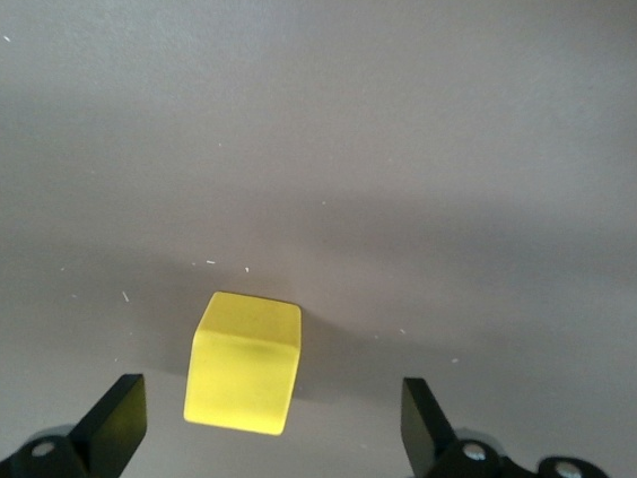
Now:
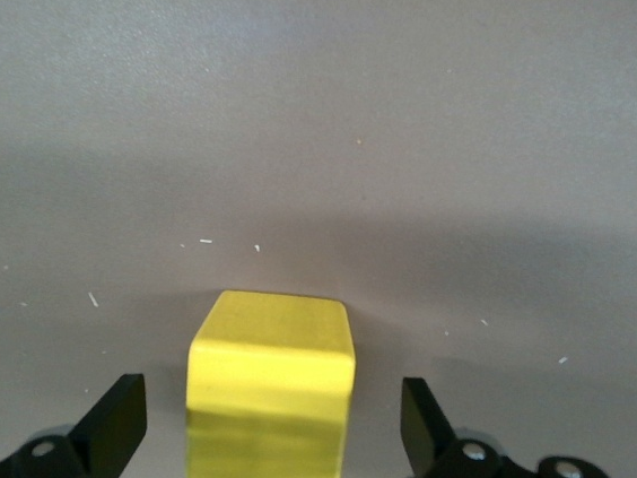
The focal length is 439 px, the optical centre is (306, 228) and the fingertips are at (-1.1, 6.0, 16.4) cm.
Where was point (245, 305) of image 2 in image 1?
[231, 305]
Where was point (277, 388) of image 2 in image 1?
[250, 365]
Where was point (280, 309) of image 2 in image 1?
[255, 309]
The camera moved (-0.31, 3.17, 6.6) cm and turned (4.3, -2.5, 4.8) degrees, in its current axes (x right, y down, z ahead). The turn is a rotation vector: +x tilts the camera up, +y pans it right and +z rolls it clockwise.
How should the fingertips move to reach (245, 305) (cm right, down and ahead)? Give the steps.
Same point in image 1: (231, 305)
Lens distortion: small
Without the rotation = (231, 305) rotated by (-4.3, 2.5, -4.8) degrees = (258, 344)
Disparity in y = 344 - 305 = 39 px
Pixels from centre = 344 - 228 = 116 px
Depth = (focal length * move down - pixels from centre * move ahead) / disparity = (439 * 3.17 - 116 * 6.6) / 39 = (1391.63 - 765.6) / 39 = 626.03 / 39 = 16.1 cm
Right of the camera = (x - centre x) * depth / focal length = (245 - 306) * 16.1 / 439 = -2.2 cm
Down from the camera = (y - centre y) * depth / focal length = (305 - 228) * 16.1 / 439 = 2.8 cm
Offset = (right, down, depth) - fingertips = (-2.2, 2.8, 16.1) - (-1.1, 6.0, 16.4) = (-1.1, -3.2, -0.3) cm
If I closed now, would that point be between the fingertips? no
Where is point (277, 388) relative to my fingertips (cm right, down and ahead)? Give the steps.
Same point in image 1: (250, 365)
Lens distortion: small
Without the rotation = (250, 365) rotated by (-4.3, 2.5, -4.8) degrees = (281, 405)
Disparity in y = 405 - 388 = 17 px
Pixels from centre = 405 - 228 = 177 px
Depth = (focal length * move down - pixels from centre * move ahead) / disparity = (439 * 3.17 - 177 * 6.6) / 17 = (1391.63 - 1168.2) / 17 = 223.43 / 17 = 13.1 cm
Right of the camera = (x - centre x) * depth / focal length = (277 - 306) * 13.1 / 439 = -0.9 cm
Down from the camera = (y - centre y) * depth / focal length = (388 - 228) * 13.1 / 439 = 4.8 cm
Offset = (right, down, depth) - fingertips = (-0.9, 4.8, 13.1) - (-1.1, 6.0, 16.4) = (0.2, -1.2, -3.3) cm
If I closed now, would that point be between the fingertips? maybe
